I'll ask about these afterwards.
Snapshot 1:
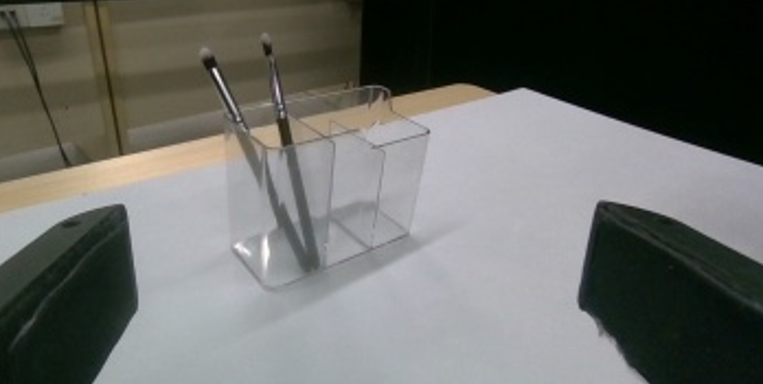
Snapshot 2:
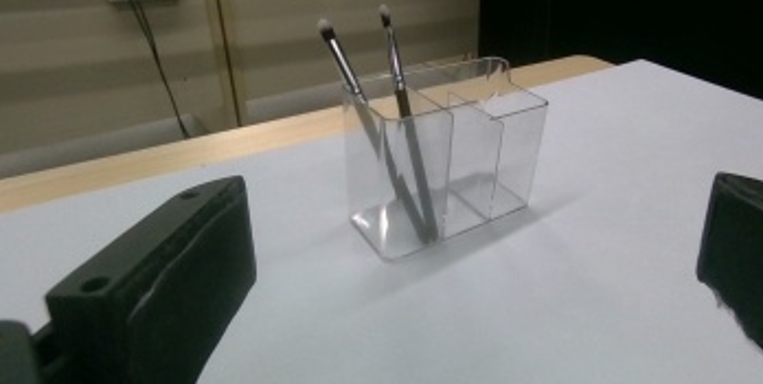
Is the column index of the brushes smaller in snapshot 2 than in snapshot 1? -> No
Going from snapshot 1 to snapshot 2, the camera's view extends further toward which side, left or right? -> Left
